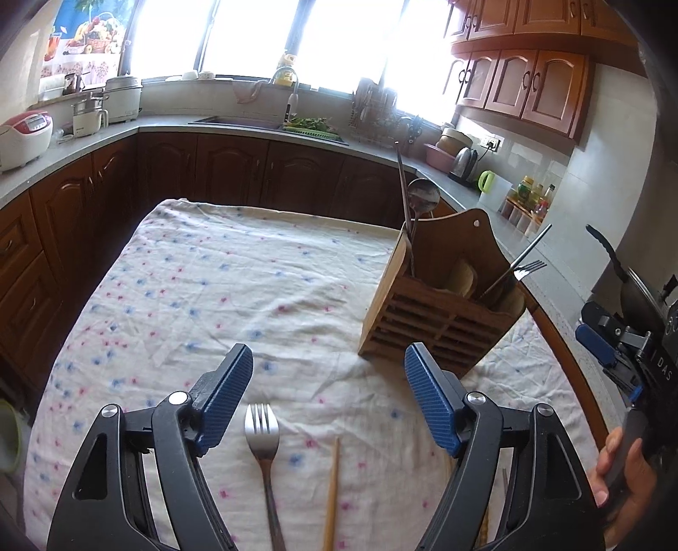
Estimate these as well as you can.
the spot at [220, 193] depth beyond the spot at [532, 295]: 26.9 inches
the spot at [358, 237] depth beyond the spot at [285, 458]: 12.6 inches
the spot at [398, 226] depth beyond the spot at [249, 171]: 8.9 inches
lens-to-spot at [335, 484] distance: 6.6 inches
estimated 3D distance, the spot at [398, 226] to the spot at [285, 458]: 51.8 inches
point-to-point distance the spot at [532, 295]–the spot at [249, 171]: 47.3 inches
